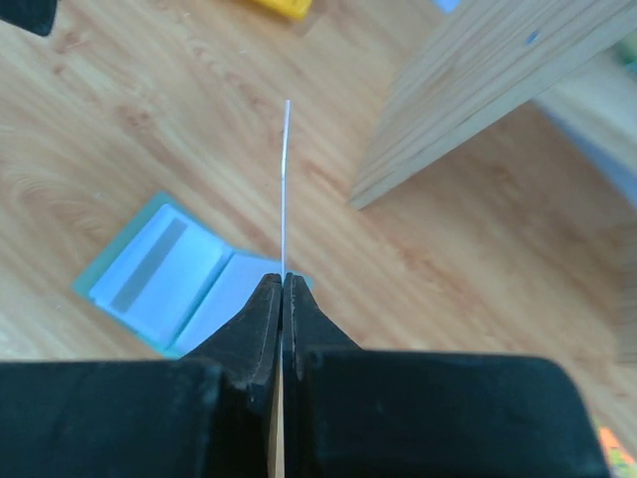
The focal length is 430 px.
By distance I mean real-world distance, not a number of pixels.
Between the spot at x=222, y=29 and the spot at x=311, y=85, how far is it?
0.106 metres
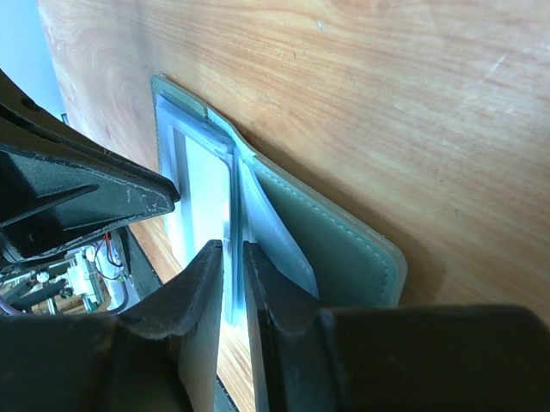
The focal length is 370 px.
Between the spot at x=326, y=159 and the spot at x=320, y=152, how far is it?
0.003 metres
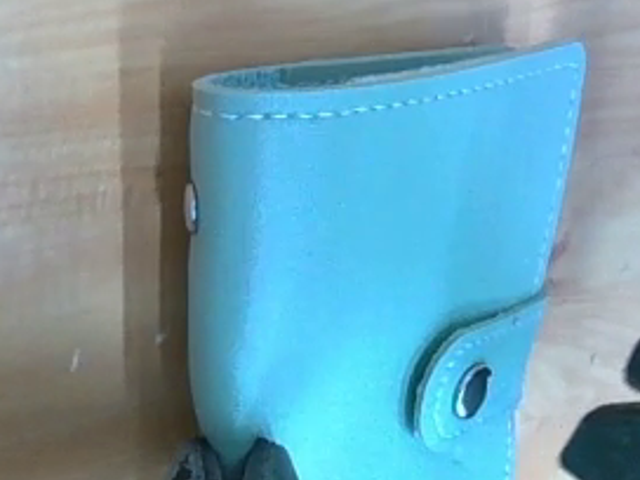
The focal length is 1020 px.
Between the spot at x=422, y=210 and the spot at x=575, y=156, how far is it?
0.076 metres
